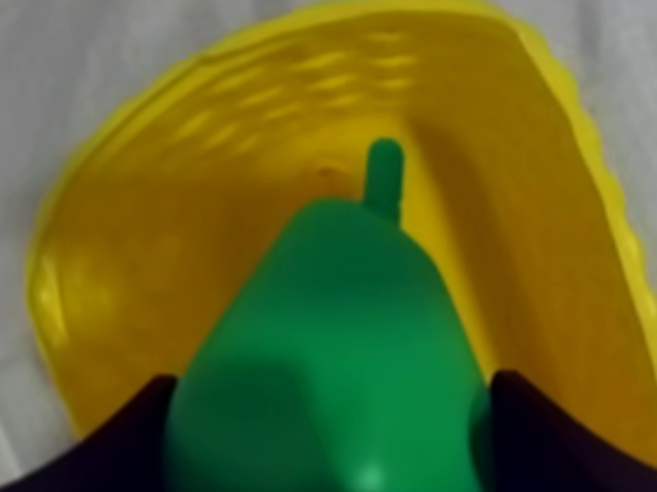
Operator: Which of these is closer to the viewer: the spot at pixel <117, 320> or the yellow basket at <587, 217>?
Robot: The yellow basket at <587, 217>
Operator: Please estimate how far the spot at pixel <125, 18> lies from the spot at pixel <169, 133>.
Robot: About 5.5 inches
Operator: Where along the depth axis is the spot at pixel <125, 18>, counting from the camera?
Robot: About 13.0 inches
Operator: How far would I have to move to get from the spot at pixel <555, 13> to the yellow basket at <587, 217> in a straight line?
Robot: About 5.8 inches
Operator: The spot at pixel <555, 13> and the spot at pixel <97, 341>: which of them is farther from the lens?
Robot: The spot at pixel <555, 13>
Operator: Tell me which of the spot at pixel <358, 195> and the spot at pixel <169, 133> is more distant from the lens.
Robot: The spot at pixel <358, 195>
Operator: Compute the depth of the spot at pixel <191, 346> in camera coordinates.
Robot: About 11.2 inches
